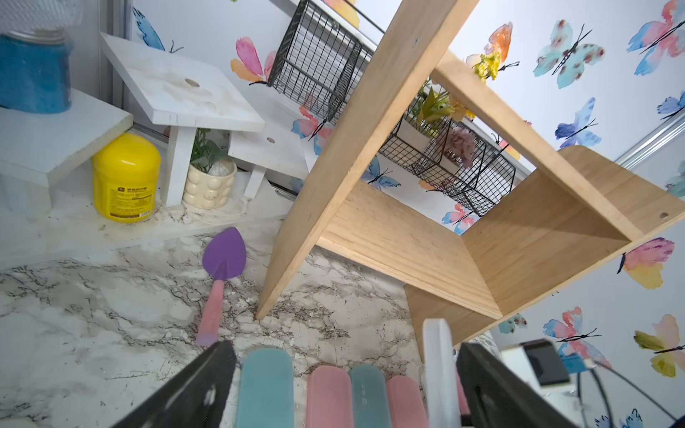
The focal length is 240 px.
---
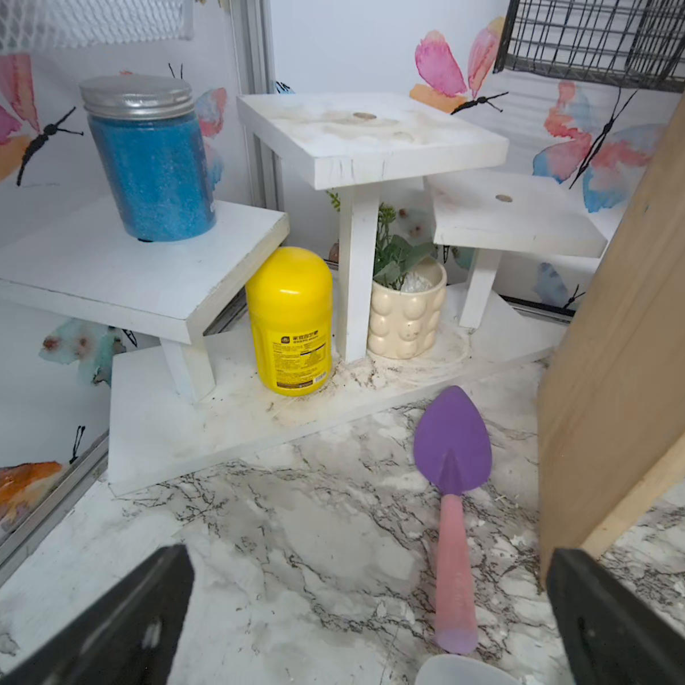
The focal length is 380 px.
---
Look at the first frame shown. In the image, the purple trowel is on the left.
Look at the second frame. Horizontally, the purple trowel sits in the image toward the right.
